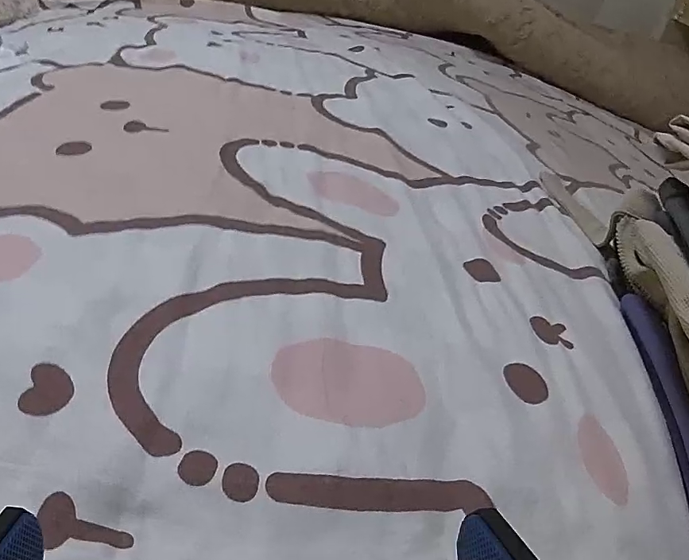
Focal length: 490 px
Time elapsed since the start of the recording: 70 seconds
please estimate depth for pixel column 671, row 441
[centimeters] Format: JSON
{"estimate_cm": 21.6}

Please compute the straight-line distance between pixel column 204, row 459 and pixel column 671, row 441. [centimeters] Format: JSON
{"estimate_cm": 24.1}

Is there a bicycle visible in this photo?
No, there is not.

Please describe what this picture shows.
The picture shows a white and pink sheet printed with brown-outlined cartoon animals, with some fabric items at the right side and dark gripper tips at the bottom edge.

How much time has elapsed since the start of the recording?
70 seconds

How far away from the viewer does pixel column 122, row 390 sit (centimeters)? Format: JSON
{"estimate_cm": 15.2}

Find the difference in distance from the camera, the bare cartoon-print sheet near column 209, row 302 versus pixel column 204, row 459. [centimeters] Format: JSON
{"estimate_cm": 5.6}

